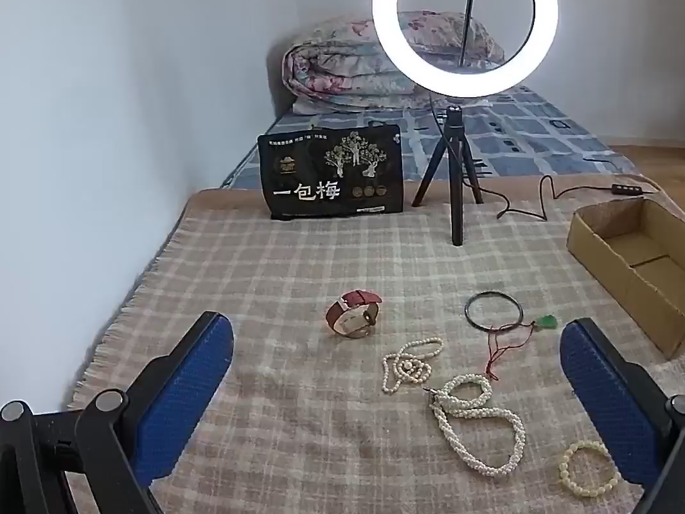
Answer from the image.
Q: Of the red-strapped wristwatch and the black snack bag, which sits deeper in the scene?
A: The black snack bag
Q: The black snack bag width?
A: 0.145 m
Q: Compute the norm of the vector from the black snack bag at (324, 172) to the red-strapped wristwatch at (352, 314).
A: 0.279 m
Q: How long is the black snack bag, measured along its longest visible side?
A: 0.233 m
